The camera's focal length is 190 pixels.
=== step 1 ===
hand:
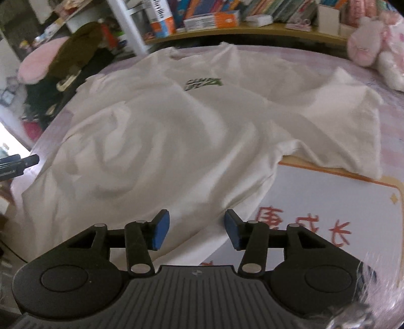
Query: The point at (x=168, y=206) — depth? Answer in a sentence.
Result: It's about 19.6 cm away.
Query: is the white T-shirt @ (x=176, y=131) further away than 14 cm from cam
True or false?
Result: true
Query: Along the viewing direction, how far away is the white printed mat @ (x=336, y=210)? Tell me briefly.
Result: Close to 14.4 cm.
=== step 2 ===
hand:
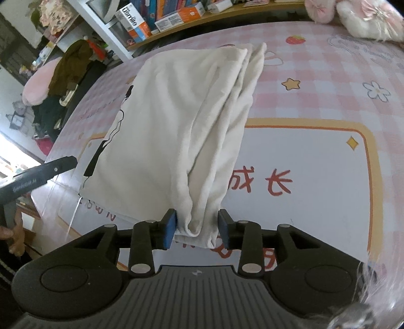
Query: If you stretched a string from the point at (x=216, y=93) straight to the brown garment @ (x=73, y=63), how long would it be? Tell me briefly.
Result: Just about 68.8 cm.
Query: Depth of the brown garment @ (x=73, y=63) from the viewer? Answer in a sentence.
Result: It's about 54.4 cm away.
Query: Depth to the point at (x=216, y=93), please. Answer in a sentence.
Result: It's roughly 21.1 cm from the lens.
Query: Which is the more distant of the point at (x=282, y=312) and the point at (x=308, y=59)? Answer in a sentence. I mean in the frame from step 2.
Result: The point at (x=308, y=59) is more distant.
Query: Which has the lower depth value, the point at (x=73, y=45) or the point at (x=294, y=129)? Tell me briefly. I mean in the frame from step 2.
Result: Looks like the point at (x=294, y=129).
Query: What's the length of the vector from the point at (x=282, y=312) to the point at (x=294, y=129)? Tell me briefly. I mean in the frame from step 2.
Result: Roughly 18.0 cm in a straight line.
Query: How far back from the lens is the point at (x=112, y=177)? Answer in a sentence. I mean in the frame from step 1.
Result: The depth is 24.5 cm.
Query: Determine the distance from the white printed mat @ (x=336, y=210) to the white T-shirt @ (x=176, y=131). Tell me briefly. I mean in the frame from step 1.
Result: Estimated: 21.7 cm.
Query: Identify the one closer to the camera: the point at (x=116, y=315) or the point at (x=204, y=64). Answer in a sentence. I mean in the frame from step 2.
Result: The nearer one is the point at (x=116, y=315).
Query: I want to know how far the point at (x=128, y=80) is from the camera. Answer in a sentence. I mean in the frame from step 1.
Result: I'd say 40.6 cm.
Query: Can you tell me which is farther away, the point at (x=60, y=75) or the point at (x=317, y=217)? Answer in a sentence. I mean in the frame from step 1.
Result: The more distant is the point at (x=60, y=75).
